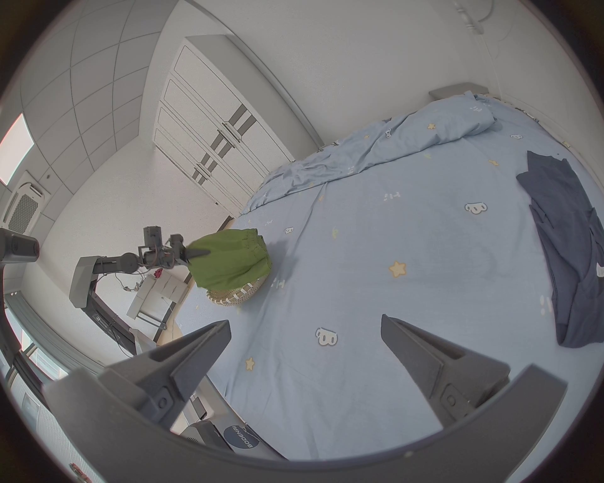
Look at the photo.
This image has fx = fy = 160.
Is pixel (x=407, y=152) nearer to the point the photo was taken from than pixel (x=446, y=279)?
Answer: no
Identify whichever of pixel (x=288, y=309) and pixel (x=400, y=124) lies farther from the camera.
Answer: That's pixel (x=400, y=124).
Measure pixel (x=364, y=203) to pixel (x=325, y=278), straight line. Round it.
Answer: About 11 inches, straight-line.
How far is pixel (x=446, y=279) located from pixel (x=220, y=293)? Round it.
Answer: ~25 inches
